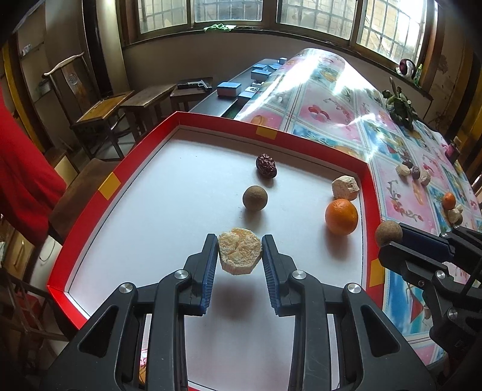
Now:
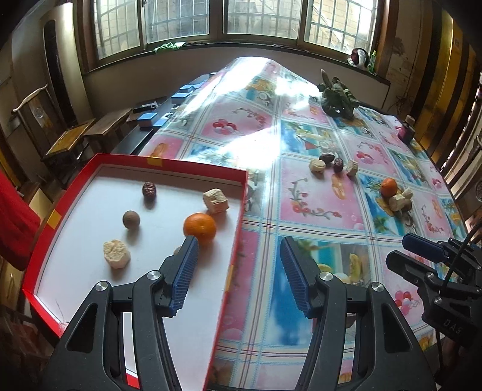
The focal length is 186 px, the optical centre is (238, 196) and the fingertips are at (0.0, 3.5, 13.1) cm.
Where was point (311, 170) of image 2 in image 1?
[399, 174]
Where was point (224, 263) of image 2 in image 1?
[358, 255]
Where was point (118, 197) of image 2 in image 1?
[212, 166]
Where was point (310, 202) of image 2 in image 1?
[403, 203]
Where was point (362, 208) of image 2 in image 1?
[433, 216]
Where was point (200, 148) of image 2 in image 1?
[301, 130]
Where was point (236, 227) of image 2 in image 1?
[363, 219]
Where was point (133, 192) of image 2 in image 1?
[237, 164]
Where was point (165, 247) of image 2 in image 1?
[299, 236]
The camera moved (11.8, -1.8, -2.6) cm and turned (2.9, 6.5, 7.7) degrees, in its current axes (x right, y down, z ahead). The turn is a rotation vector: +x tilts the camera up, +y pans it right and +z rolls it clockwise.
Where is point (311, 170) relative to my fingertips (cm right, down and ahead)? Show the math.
Match in image 1: (399, 174)
Lens distortion: too large to triangulate
Depth ~ 28.2 cm
Right of the camera ~ 11.8 cm
Down from the camera ~ -4.2 cm
From the fingertips = (right, down, depth) - fingertips = (11.8, -4.2, 28.2) - (0.0, 3.5, 13.1) = (11.8, -7.7, 15.1) cm
Would closing now pinch that exact spot? no
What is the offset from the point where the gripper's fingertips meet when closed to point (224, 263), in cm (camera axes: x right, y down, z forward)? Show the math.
Match in image 1: (358, 255)
Lens distortion: too large to triangulate
Depth ~ 18.0 cm
Right of the camera ~ -1.5 cm
Down from the camera ~ 6.8 cm
From the fingertips = (right, down, depth) - fingertips = (-1.5, 6.8, 18.0) - (0.0, 3.5, 13.1) = (-1.5, 3.3, 4.9) cm
Would closing now pinch that exact spot? no
